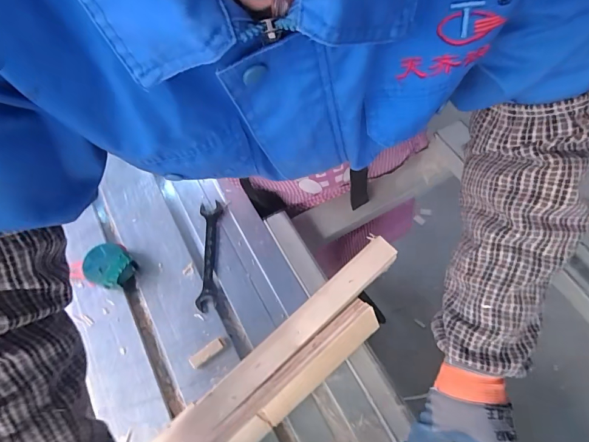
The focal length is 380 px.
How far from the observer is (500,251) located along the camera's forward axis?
0.342m

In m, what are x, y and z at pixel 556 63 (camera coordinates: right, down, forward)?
(0.174, -0.105, 0.251)

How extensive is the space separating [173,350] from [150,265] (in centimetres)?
13.3

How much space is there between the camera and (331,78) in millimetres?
229

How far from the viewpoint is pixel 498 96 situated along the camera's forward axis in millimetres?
287

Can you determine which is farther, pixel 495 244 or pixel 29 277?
pixel 495 244

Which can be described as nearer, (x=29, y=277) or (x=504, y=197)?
(x=29, y=277)

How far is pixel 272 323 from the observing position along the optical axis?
0.531m

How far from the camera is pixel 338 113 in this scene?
0.836 feet

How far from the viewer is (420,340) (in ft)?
3.972

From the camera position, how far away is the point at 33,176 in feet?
0.841

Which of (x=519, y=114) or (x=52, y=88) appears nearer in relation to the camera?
(x=52, y=88)

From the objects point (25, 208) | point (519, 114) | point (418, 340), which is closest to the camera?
point (25, 208)

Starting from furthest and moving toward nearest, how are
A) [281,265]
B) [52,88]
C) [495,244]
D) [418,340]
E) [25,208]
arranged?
[418,340] → [281,265] → [495,244] → [25,208] → [52,88]

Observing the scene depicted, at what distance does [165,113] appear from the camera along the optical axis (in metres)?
0.244

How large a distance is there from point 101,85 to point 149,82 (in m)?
0.038

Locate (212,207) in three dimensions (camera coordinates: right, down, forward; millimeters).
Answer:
(-133, -21, 608)

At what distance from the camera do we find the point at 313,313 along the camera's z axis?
0.503 metres

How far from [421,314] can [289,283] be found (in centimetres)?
83.7

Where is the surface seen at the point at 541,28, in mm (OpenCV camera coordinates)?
(153, -119, 233)

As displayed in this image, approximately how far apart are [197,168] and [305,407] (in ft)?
1.131

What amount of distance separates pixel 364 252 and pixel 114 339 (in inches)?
14.50

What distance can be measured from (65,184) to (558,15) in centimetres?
34.5
